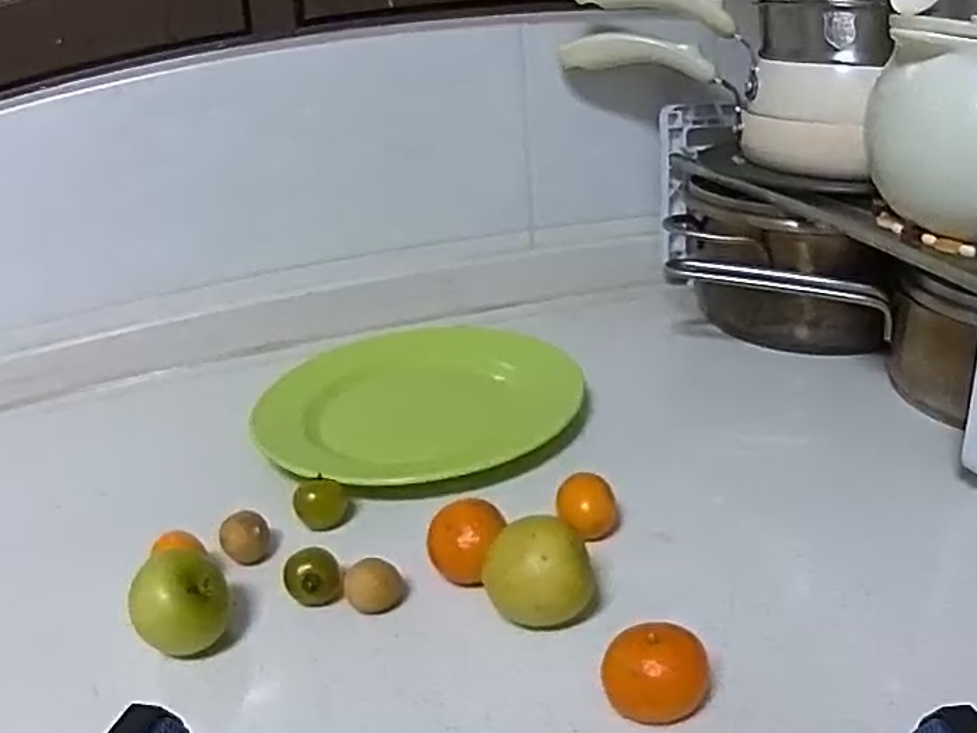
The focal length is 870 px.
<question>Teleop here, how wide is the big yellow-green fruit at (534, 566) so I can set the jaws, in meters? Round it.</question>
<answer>Maybe 0.05 meters.</answer>
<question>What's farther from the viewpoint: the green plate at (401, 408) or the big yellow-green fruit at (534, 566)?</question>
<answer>I think the green plate.</answer>
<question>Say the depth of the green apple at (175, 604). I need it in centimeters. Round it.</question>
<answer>36 centimeters or so.</answer>
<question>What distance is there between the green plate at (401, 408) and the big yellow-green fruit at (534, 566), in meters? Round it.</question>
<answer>About 0.25 meters.</answer>
